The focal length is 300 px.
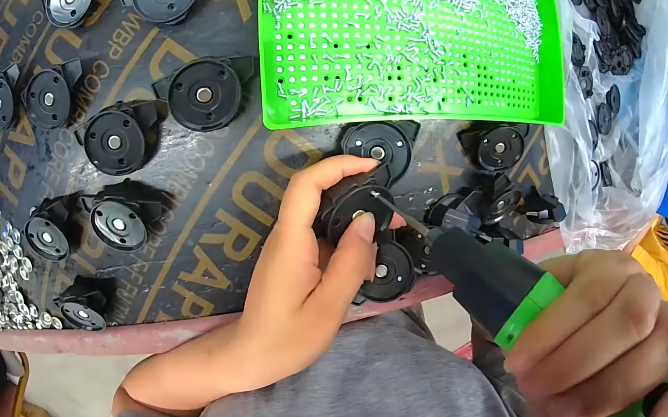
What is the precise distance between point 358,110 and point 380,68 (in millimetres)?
32

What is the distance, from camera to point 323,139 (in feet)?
0.644

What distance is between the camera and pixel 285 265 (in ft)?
0.468

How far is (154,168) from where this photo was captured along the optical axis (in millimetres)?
171

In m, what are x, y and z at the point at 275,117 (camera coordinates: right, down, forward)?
(-0.035, -0.054, 0.170)

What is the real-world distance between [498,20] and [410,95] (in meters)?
0.117

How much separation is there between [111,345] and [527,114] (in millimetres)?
421

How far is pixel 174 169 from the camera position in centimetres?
17.5

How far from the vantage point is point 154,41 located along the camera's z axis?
146mm

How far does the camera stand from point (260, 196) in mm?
197

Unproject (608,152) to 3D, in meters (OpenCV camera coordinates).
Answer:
(0.376, -0.079, 0.276)

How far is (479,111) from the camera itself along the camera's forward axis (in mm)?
205

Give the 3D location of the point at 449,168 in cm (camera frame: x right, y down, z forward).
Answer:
(9.3, -3.3, 22.6)

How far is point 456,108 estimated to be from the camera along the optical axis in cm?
19.8

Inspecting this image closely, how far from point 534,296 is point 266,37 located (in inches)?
7.30

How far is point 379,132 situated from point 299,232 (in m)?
0.084

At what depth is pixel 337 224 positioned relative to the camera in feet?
0.545

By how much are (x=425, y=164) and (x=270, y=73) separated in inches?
5.13
